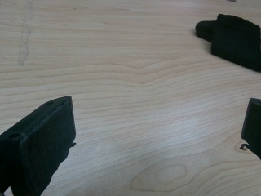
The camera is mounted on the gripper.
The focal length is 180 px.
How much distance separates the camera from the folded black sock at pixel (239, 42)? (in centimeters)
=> 24.7 cm
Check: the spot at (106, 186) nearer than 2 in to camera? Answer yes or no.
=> no
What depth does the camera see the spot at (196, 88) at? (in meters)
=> 0.197 m
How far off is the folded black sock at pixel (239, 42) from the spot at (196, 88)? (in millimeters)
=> 120 mm
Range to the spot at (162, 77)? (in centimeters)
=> 20.1 cm
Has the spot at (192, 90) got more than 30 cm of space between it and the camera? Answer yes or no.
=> no
